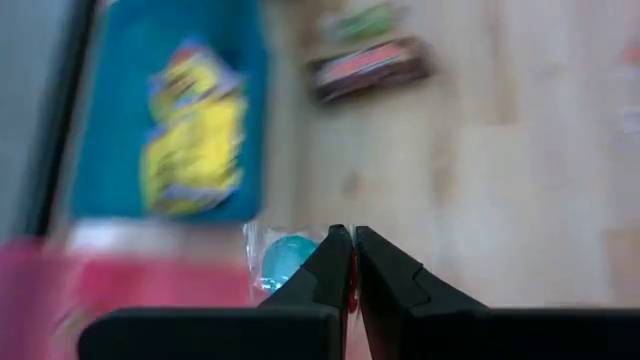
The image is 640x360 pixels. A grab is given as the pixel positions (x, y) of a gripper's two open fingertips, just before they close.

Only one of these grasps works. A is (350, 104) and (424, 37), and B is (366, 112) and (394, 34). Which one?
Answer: B

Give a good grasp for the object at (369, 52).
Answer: [[365, 46], [377, 105]]

